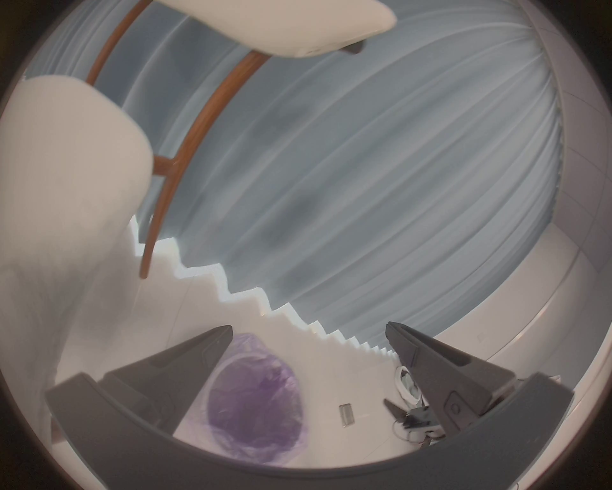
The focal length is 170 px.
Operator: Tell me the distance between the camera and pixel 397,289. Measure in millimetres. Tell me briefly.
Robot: Depth: 728 mm.
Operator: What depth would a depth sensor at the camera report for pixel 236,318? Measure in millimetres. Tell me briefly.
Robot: About 576 mm from the camera.
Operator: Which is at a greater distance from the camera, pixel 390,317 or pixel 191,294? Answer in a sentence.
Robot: Pixel 390,317 is further away.
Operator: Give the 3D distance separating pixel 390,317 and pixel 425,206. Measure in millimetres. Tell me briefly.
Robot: roughly 732 mm
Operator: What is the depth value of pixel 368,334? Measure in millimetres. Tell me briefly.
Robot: About 999 mm from the camera.
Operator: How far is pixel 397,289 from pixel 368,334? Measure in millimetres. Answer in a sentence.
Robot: They're about 472 mm apart.
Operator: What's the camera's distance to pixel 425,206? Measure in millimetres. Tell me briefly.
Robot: Depth: 451 mm.
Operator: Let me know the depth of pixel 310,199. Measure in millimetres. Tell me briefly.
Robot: 439 mm, roughly.
